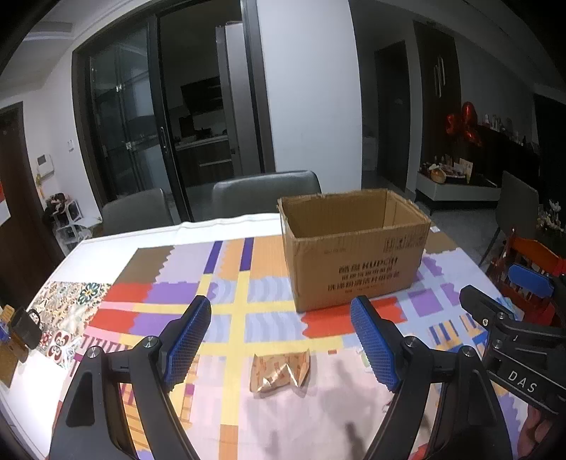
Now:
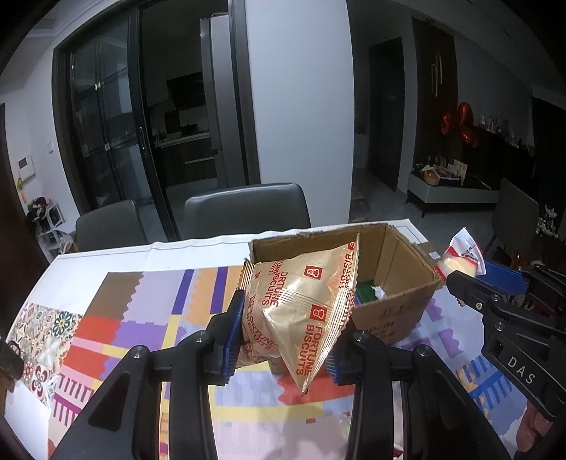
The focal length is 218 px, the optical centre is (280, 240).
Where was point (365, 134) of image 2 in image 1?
[373, 137]
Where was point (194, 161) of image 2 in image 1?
[209, 164]
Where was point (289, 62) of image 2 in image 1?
[300, 68]
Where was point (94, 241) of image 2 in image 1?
[121, 226]
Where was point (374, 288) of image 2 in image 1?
hidden
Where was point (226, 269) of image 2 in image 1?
[253, 239]
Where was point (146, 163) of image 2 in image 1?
[167, 161]
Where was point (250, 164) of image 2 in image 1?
[266, 162]
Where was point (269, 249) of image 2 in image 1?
[294, 207]
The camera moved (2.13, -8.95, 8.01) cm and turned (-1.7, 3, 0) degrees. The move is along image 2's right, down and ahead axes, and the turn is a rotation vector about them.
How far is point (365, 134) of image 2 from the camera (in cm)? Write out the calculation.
Match in image 1: (373, 137)
Lens distortion: too large to triangulate
Depth ≈ 302.4 cm
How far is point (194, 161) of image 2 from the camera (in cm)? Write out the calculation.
Match in image 1: (209, 164)
Lens distortion: too large to triangulate
Depth ≈ 300.1 cm
